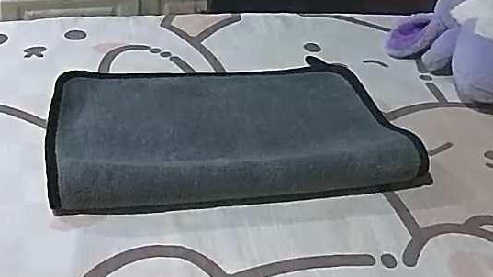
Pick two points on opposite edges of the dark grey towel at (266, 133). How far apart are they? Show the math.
Physical size: about 30.6 cm
Edges: (45, 145), (401, 127)
Size in pixels = sqrt((401 - 45)^2 + (145 - 127)^2) = 356 px
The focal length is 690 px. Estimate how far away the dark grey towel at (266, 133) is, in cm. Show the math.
Distance = focal length * physical size / size in pixels = 690 * 30.6 / 356 = 59.3 cm
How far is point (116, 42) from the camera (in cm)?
71.1
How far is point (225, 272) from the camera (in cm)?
45.5
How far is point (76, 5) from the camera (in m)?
2.167
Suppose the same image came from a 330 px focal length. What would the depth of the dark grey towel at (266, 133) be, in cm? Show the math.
Distance = focal length * physical size / size in pixels = 330 * 30.6 / 356 = 28.4 cm
